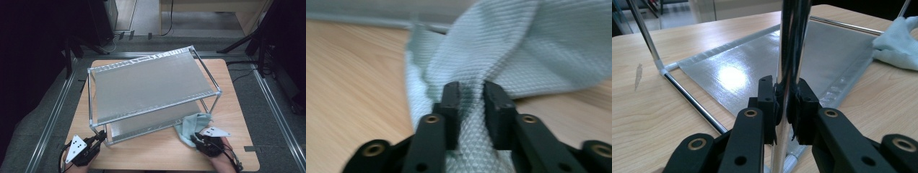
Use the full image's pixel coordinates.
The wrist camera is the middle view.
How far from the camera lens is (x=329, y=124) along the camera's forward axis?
134 millimetres

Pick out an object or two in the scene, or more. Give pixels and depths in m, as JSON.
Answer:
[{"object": "cloth", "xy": [494, 54], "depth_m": 0.111}]

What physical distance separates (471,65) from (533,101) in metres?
0.046

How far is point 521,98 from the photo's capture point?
0.107 m

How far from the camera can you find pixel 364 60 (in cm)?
16.7

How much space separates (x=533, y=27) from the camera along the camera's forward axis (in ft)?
0.373

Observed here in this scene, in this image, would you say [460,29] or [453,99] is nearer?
[453,99]

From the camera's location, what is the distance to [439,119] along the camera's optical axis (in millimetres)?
70

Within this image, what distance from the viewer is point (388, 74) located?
0.496 feet

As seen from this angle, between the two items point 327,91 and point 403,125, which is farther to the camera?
point 327,91

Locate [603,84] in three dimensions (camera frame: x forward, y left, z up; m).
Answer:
(0.100, -0.093, 0.002)

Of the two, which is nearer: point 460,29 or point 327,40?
point 460,29

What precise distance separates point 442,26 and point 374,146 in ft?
0.485

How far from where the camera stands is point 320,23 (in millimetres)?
215

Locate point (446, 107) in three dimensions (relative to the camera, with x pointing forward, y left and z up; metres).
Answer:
(0.075, 0.006, -0.010)

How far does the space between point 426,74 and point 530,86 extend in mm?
79

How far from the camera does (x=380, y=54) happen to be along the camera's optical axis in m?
0.167

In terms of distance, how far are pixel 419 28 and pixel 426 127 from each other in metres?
0.139
